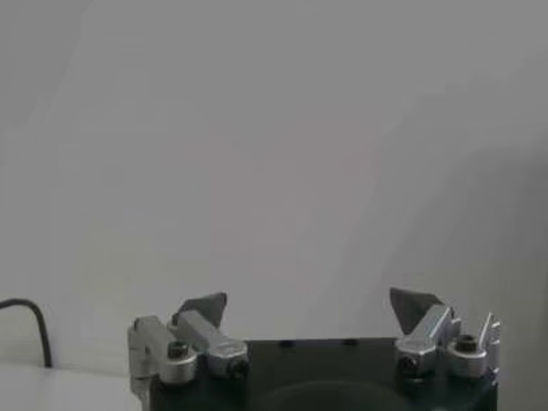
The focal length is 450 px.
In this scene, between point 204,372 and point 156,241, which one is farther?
point 156,241

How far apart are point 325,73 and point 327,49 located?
3.2cm

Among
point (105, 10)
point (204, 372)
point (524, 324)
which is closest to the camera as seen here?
point (204, 372)

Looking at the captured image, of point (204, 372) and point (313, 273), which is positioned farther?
point (313, 273)

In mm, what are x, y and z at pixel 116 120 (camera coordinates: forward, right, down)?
(549, -190, -103)

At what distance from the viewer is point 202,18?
22.01 inches

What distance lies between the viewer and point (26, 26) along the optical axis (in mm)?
533

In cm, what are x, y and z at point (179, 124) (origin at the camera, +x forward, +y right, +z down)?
(55.8, -11.6, -10.1)

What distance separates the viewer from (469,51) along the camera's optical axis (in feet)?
2.004

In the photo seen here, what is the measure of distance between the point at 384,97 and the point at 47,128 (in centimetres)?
42.4

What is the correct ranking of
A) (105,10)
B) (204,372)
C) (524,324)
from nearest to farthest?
(204,372) → (105,10) → (524,324)

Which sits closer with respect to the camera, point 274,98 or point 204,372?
point 204,372

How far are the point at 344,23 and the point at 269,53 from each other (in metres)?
0.110

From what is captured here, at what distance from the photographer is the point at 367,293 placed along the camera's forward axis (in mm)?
588

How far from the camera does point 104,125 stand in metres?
0.548

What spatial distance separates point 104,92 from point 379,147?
354mm

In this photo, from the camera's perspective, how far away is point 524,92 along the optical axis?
62.5 cm

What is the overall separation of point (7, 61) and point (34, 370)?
35.8 cm

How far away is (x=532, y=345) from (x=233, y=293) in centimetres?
43.2

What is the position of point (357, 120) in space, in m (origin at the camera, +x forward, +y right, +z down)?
(0.589, 0.113, -0.114)

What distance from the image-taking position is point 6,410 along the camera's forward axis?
0.428 meters

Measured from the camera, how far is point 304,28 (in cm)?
57.7

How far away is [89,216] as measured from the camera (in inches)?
21.59
